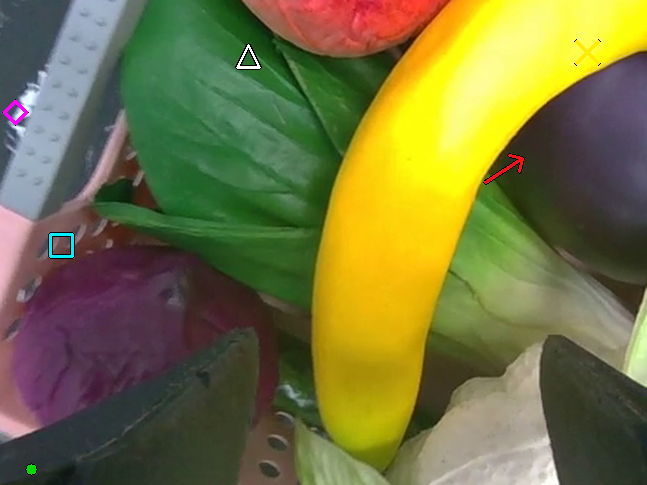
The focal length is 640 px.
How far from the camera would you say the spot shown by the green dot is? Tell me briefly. Estimated at 73 mm.
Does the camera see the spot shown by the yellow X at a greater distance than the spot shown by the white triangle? No
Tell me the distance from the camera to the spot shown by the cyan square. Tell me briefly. 195 mm, roughly.
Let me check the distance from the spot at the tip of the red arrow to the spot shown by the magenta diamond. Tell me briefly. Estimated: 189 mm.
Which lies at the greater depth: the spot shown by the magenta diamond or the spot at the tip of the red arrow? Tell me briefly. The spot shown by the magenta diamond, by depth.
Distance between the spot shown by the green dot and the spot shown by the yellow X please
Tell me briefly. Best guess: 136 mm.
